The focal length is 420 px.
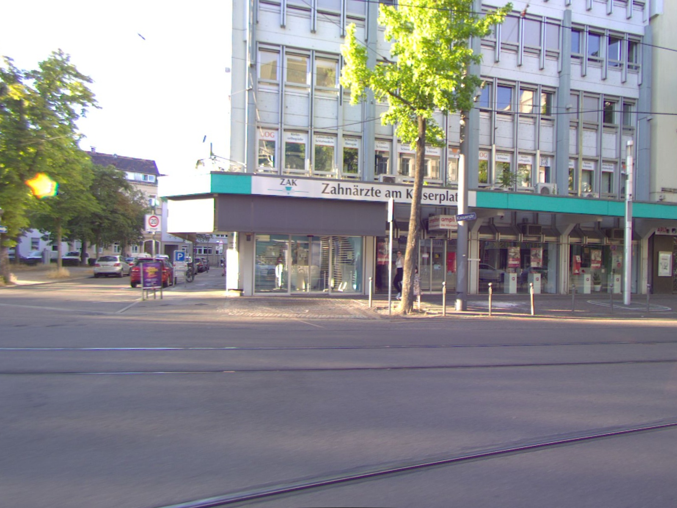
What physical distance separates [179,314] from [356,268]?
8375 mm

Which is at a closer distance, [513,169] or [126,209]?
[513,169]

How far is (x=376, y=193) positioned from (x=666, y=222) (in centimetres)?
1450

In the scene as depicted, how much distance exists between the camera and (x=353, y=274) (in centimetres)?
1704

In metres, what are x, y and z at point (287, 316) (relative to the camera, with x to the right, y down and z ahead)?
(-1.27, 1.50, 10.37)

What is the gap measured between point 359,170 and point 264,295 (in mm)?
6284

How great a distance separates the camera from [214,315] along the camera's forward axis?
33.7 ft

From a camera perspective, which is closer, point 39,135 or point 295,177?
point 295,177

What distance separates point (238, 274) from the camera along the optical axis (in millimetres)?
15338

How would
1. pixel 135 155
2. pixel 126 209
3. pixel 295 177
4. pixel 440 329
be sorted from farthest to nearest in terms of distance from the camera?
pixel 135 155 > pixel 126 209 > pixel 295 177 > pixel 440 329

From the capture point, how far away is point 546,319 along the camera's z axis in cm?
1072

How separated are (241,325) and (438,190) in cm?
879

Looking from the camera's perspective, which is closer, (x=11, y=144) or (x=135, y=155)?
(x=11, y=144)

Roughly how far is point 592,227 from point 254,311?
56.1ft

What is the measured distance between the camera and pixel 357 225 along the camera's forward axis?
14352 millimetres

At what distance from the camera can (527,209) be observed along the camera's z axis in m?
19.0

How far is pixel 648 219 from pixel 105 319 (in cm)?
2194

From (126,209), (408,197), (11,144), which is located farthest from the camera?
(126,209)

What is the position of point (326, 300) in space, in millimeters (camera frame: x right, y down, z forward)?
(-382, 1432, 13288)

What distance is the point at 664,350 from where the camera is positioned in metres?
6.98

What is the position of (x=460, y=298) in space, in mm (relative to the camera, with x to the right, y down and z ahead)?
(3829, 1337, 12957)

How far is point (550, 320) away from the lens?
10.4 m

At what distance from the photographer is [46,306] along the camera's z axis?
11309 millimetres
